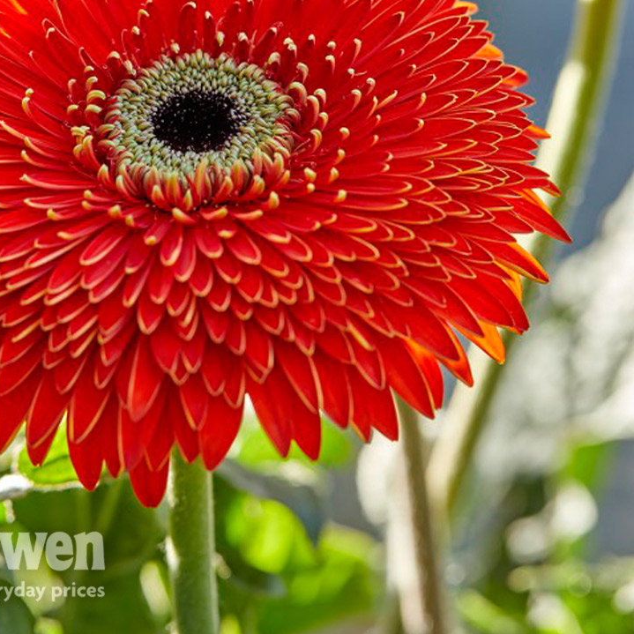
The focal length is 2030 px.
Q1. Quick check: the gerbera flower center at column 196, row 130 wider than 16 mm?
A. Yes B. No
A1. A

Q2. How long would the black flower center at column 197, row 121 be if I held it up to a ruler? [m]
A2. 0.014 m.

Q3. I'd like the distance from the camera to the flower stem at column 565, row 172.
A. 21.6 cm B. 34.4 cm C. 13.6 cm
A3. B

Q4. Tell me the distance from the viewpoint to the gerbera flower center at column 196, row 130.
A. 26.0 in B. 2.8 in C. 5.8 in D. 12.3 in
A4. D

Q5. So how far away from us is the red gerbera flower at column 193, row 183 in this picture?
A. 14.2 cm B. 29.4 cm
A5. B

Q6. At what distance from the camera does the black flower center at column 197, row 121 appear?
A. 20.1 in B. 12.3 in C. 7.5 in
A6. B

